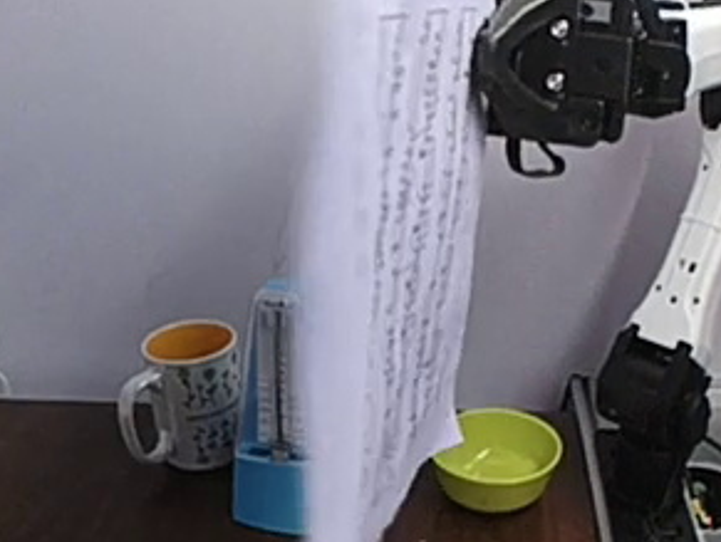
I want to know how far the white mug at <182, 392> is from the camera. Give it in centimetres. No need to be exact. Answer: about 72 centimetres
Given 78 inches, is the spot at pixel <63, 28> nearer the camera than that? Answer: yes
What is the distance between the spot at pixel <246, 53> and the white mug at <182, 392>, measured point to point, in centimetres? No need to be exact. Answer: about 33 centimetres
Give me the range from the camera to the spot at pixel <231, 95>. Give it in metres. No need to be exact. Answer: about 0.82 metres
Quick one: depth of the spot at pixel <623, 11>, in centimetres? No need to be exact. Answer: about 32 centimetres
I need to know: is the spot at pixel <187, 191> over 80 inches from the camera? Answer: no
